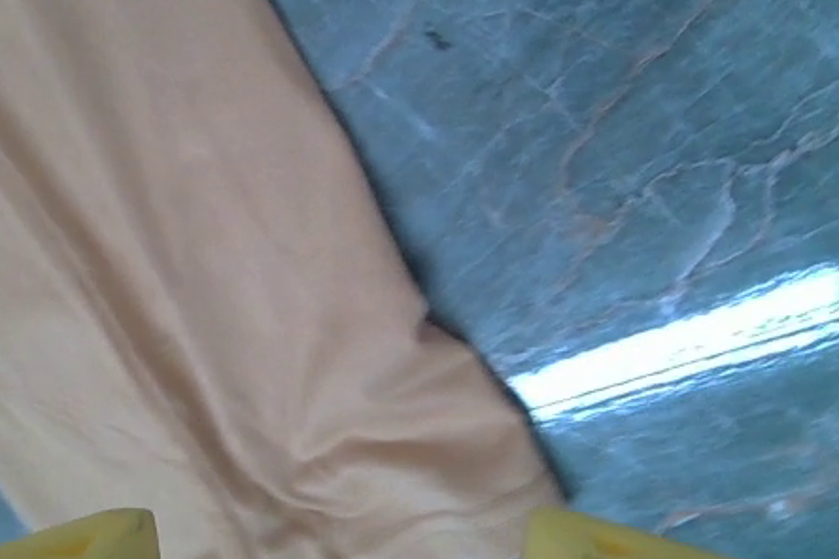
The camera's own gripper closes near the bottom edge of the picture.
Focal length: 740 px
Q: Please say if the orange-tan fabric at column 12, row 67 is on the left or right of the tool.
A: left
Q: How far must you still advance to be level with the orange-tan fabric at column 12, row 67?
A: roughly 0.169 metres
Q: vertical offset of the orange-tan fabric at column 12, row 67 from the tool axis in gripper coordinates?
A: up 0.027 metres
